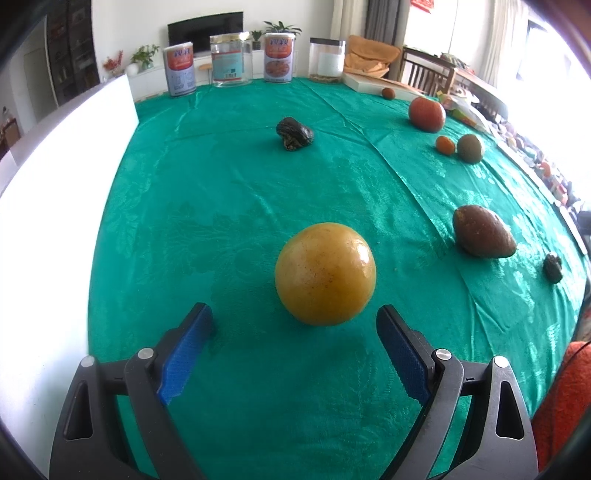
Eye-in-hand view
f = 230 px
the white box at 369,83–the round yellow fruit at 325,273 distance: 499 millimetres
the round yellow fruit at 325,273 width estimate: 46 millimetres
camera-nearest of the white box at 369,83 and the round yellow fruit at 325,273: the round yellow fruit
